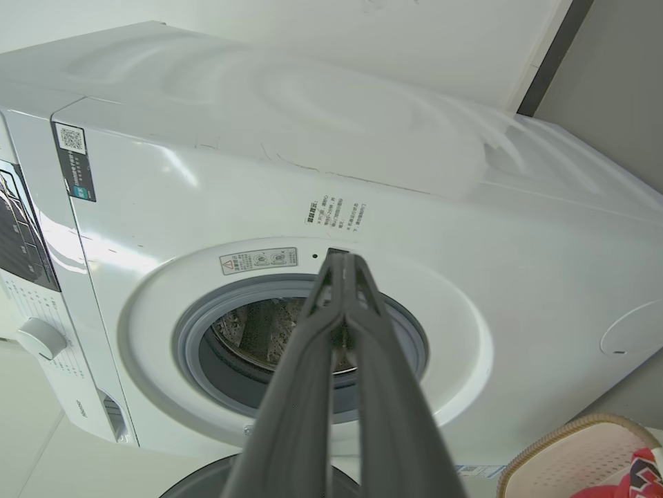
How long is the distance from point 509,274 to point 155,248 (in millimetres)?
349

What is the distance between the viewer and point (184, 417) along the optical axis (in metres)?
0.56

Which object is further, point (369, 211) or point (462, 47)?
point (462, 47)

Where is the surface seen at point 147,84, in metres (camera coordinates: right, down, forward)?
(-0.189, -0.169, 0.349)

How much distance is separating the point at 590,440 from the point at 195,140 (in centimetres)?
57.1

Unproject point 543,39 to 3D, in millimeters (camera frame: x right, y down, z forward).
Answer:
(465, -459, 718)

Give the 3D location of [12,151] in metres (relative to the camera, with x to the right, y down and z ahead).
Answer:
(-0.260, -0.080, 0.274)

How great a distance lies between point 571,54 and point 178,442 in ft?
3.65

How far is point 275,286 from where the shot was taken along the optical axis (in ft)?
1.25

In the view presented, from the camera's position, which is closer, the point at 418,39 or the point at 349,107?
the point at 349,107

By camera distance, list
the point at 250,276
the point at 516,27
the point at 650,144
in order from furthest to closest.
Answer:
1. the point at 516,27
2. the point at 650,144
3. the point at 250,276

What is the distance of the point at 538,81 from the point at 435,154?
615 mm

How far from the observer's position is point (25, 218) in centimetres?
31.7

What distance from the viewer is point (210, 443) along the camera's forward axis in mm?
593

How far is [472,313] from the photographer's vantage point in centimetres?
39.5

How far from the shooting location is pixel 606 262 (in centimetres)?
33.4

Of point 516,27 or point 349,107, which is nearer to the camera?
point 349,107

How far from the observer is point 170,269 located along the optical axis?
0.36m

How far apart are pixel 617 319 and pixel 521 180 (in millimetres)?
202

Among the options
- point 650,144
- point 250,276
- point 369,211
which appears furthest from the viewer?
point 650,144

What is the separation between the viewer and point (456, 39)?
2.415ft

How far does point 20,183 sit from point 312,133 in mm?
261

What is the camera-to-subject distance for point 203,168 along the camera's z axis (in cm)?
27.6
